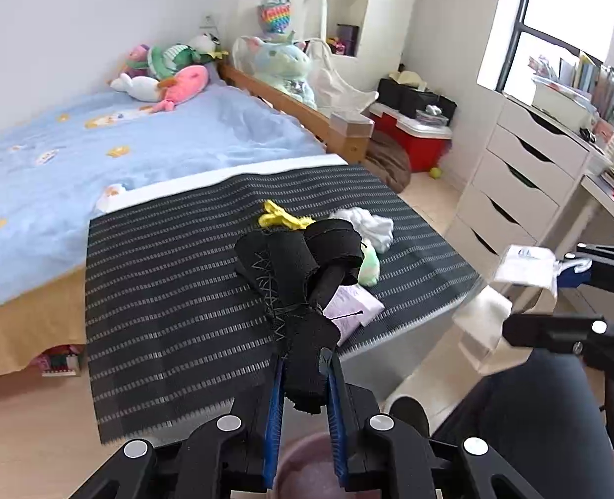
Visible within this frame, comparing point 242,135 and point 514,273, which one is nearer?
point 514,273

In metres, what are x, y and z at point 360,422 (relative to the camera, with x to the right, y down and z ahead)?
(0.015, 0.048, 0.075)

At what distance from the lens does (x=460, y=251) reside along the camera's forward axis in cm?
110.0

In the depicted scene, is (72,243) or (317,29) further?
(317,29)

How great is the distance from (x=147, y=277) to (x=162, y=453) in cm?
24.8

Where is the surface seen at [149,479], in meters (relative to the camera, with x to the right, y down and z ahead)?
(-0.039, 0.055, 0.051)

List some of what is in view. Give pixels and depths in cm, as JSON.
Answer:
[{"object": "pink trash bin", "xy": [315, 495], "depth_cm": 46.2}]

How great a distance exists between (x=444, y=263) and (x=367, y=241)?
0.122 meters

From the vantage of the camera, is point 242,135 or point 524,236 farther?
point 524,236

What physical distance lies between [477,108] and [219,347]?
1.758 meters

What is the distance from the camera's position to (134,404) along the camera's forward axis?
0.605 feet

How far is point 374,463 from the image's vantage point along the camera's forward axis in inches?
2.43

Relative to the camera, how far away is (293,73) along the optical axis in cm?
109.1

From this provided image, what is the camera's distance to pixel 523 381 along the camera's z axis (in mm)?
245

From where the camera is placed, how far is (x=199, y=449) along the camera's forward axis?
62 mm

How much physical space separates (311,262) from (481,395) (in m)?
0.338

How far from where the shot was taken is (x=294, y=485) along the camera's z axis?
48.0 centimetres

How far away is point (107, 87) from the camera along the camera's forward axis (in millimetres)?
1078
